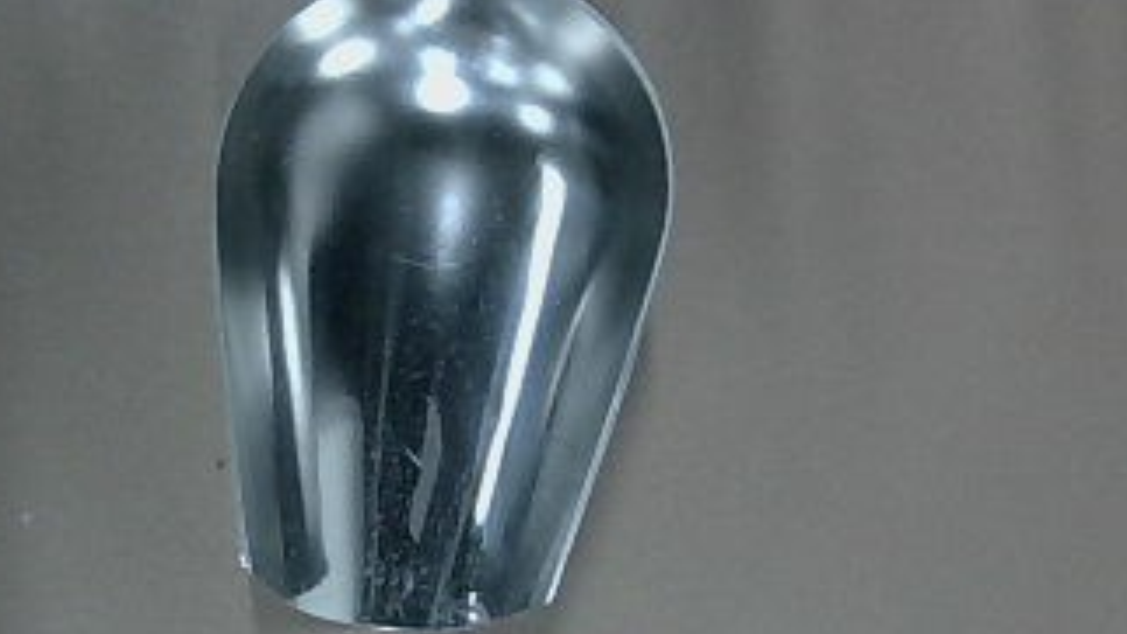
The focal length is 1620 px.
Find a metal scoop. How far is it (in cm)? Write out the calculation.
Location: (442, 155)
Opposite edges: (236, 103), (656, 103)
Apparent span = 656 - 236 = 420 px
Physical span ~ 8.7 cm
Depth = focal length * physical span / apparent span = 1620 * 8.7 / 420 = 33.6 cm
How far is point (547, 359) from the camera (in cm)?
34.8
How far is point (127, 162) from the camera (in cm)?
37.3
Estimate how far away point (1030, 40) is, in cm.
38.8
